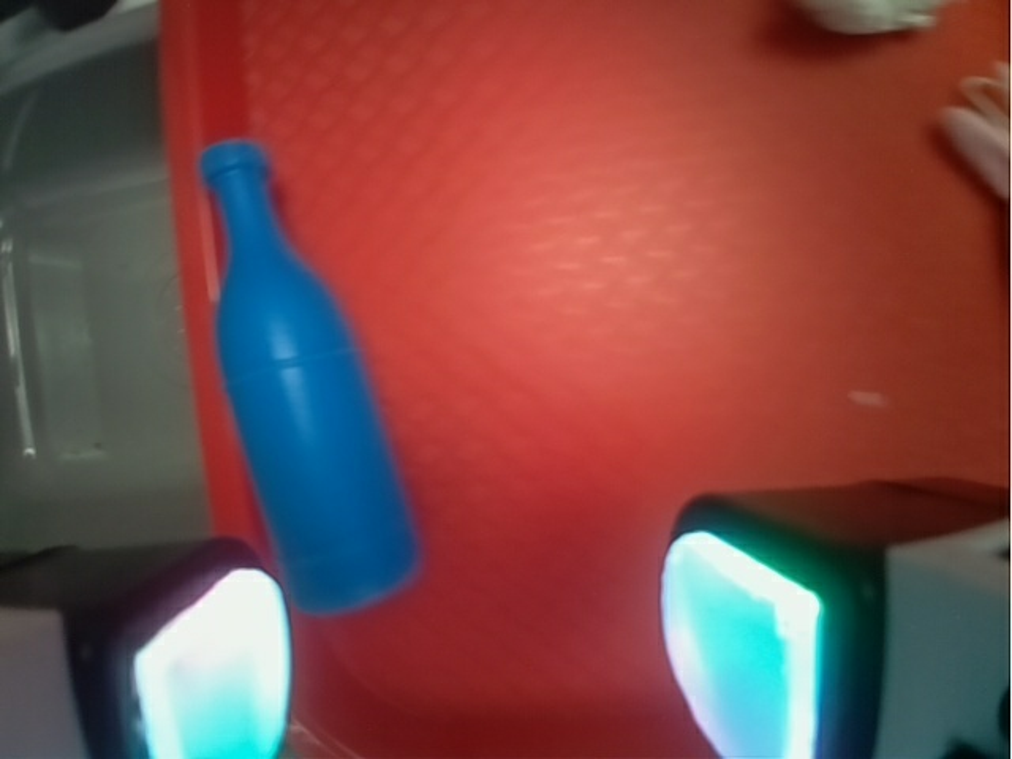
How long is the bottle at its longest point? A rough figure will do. roughly 11 centimetres
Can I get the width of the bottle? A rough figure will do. roughly 3 centimetres
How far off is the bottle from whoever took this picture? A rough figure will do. roughly 11 centimetres
